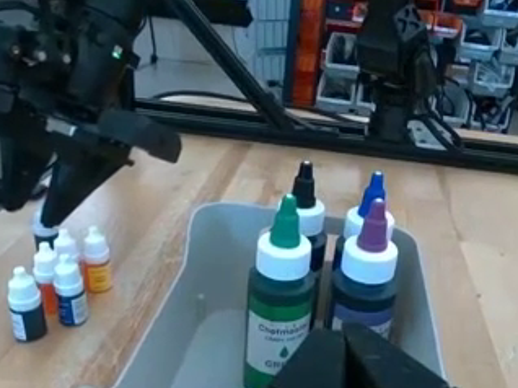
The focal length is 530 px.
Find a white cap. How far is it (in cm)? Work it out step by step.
Position in the image: (368, 266)
Edge pixels: (343, 258), (395, 265)
Size in pixels = √((395 - 343)² + (265 - 258)²) = 52 px
Actual size ≈ 2.6 cm
Distance from the camera = focal length · actual size / size in pixels = 530 · 2.6 / 52 = 26.5 cm
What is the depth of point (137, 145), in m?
0.336
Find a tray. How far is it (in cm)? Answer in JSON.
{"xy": [183, 367], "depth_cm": 31.7}
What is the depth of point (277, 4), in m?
2.539
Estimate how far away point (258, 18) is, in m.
2.675
